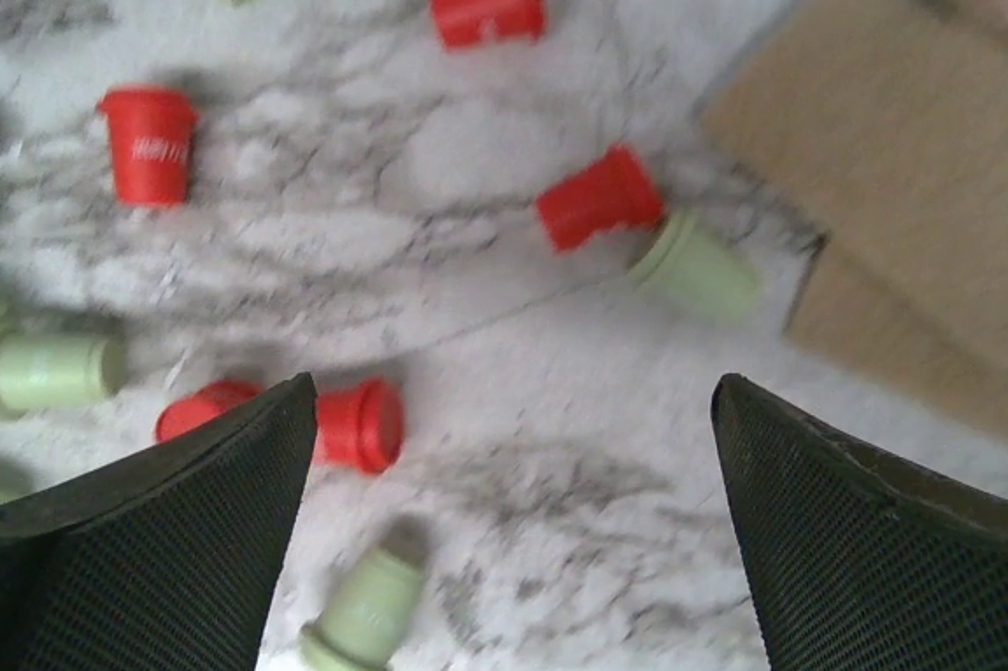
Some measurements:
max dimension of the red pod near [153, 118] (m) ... 0.045
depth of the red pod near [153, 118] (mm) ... 262
